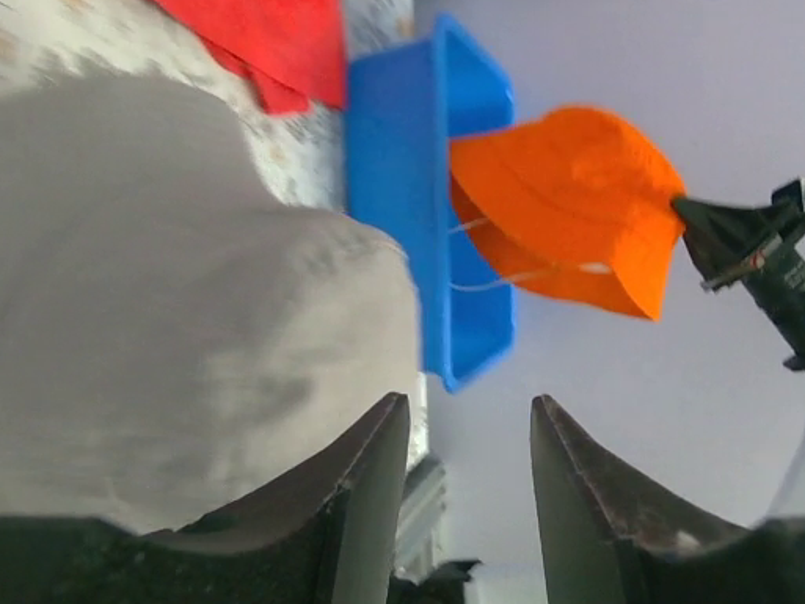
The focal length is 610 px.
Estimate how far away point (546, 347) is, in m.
0.929
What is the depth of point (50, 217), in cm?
20.1
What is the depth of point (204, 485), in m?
0.186
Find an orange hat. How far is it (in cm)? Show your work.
Pixel: (573, 190)
Edge pixels: (453, 174), (682, 228)
Size in pixels = √((682 - 453)² + (228 - 174)²) = 235 px
Actual size ≈ 22.6 cm
Distance from the camera = focal length · actual size / size in pixels = 610 · 22.6 / 235 = 58.7 cm
